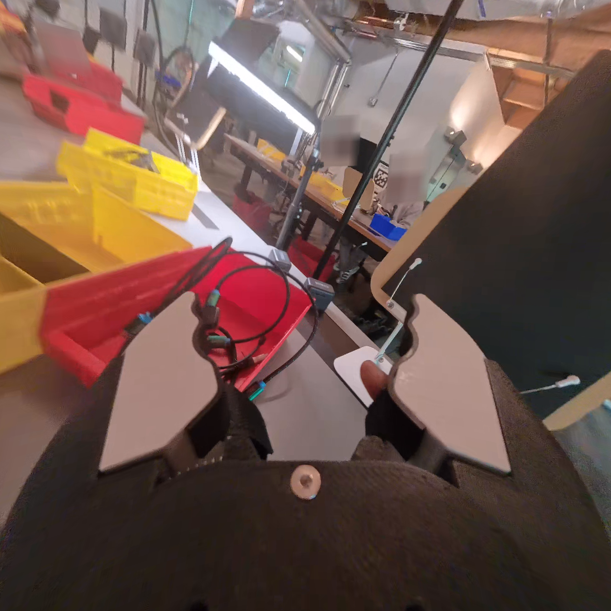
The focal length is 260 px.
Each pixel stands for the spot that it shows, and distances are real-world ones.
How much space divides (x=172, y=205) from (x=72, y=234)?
311mm

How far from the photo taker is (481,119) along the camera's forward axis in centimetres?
474.5

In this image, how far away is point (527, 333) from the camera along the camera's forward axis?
0.350m

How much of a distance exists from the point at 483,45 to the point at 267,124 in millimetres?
5062

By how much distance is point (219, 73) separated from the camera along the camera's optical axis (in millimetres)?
575

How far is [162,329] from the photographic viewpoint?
9.4 cm

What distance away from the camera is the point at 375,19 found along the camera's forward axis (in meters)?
3.624

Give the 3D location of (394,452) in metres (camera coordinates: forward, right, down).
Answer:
(0.080, 0.028, 0.046)

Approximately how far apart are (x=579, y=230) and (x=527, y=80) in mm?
6720

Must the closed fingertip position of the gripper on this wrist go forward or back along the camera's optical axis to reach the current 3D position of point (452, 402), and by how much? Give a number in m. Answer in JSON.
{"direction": "back", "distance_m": 0.074}

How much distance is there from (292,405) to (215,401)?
0.348 meters

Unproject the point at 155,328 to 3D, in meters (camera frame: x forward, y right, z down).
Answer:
(0.095, -0.056, 0.009)

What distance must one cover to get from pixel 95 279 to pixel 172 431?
0.308 meters

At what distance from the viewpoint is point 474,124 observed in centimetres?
467.3

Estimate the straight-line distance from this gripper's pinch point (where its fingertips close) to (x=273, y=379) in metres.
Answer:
0.305

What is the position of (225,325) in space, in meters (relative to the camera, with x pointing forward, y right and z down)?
(0.463, -0.145, 0.037)

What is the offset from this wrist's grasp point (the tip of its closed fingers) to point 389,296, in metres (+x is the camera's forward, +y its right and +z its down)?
(0.324, 0.153, -0.008)

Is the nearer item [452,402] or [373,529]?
[373,529]

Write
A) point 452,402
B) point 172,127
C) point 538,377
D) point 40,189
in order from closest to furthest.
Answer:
1. point 452,402
2. point 538,377
3. point 40,189
4. point 172,127

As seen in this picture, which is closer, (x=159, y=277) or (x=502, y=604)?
(x=502, y=604)

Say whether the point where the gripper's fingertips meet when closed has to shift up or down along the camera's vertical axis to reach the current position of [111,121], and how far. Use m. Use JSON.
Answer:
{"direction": "up", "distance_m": 0.690}

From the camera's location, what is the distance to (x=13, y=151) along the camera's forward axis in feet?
2.091

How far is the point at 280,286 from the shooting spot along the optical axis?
48.1 centimetres

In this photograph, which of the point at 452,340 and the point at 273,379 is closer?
the point at 452,340

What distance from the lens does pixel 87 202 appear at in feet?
1.451

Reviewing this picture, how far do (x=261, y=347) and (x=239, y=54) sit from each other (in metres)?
0.641

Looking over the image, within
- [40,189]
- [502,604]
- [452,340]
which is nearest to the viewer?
[502,604]
